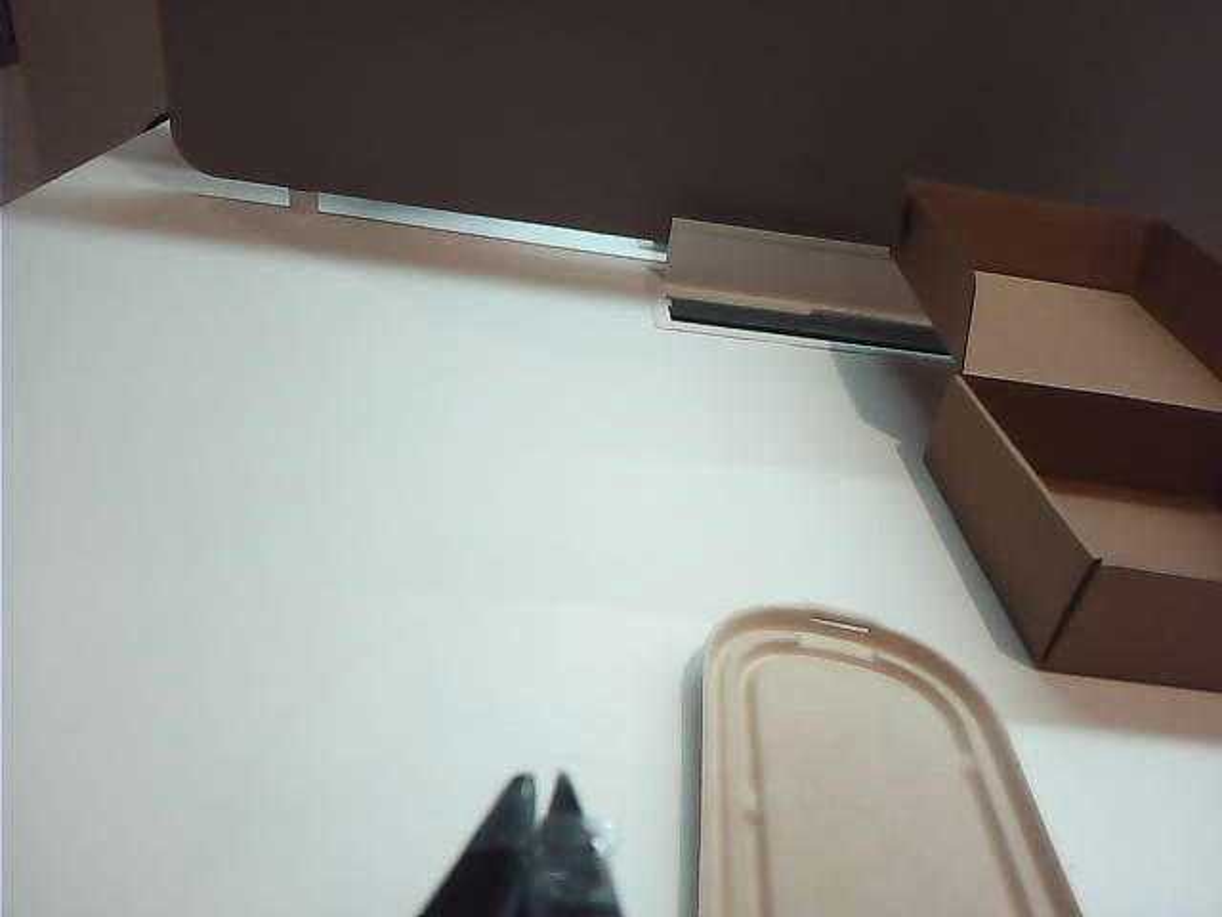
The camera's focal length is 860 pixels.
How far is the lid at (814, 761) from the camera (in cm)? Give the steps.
Real size ≈ 12.9 cm
Edges: (697, 761), (1018, 761)
Apparent size = 1018 - 697 = 321 px
Distance from the camera = focal length * real size / apparent size = 860 * 12.9 / 321 = 34.6 cm
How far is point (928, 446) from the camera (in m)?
0.550
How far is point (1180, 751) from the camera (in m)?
0.369
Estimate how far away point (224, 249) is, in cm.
66.8
